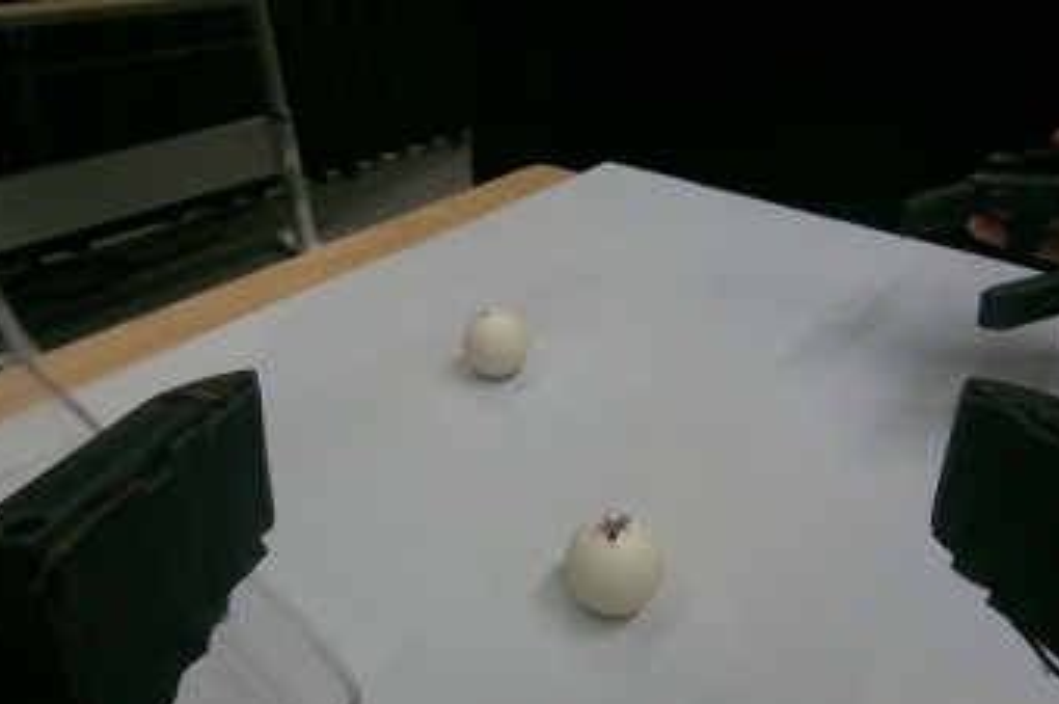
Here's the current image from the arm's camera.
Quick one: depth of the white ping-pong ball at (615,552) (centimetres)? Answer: 26.1
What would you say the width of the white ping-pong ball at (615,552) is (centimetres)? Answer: 3.8
